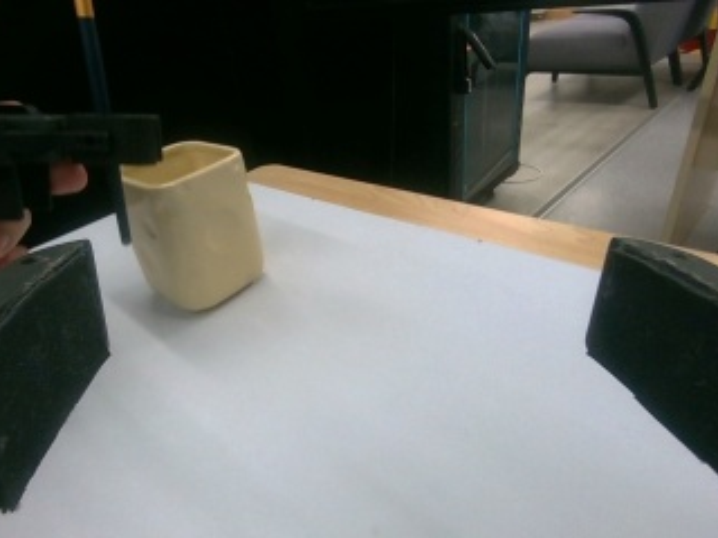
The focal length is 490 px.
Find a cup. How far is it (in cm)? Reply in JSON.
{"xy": [191, 214], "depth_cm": 34.2}
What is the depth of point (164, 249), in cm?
35.3
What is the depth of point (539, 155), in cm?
243.2
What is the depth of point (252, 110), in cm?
120.5
